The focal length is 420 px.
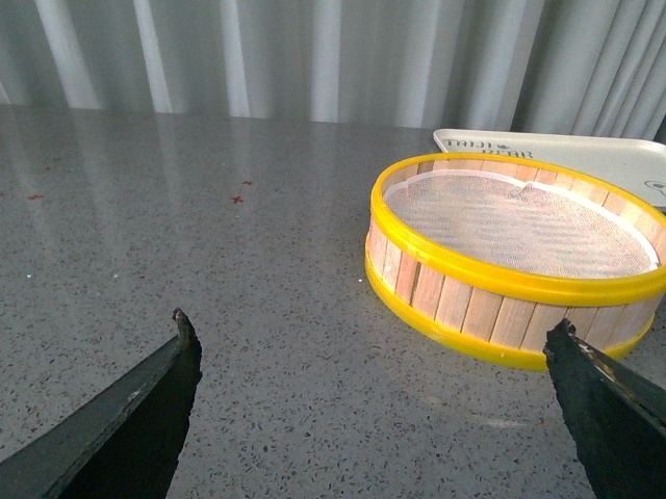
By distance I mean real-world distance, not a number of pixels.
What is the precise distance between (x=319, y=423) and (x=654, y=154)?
0.749 metres

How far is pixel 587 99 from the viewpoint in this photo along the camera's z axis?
0.697 meters

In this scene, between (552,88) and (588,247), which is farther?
(552,88)

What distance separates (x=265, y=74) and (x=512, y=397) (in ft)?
2.113

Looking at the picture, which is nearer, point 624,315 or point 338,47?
point 624,315

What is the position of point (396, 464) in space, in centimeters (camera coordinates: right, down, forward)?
(3.1, 10.1, 19.9)

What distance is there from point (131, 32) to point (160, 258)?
0.534 metres

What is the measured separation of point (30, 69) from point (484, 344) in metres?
0.874

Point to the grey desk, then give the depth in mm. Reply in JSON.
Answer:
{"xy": [156, 228], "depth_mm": 390}

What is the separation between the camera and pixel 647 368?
0.263 meters

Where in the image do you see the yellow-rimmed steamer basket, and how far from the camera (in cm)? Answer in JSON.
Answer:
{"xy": [520, 224], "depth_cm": 36.7}

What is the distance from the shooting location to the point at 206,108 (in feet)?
2.461

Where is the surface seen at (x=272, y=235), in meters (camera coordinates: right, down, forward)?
(-0.056, -0.019, 0.385)

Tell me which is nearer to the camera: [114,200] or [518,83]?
[114,200]

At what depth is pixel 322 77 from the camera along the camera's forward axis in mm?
693

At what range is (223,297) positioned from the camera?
30.3cm

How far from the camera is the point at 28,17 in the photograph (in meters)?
0.680

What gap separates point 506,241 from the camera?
33.8cm

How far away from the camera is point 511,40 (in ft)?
2.103
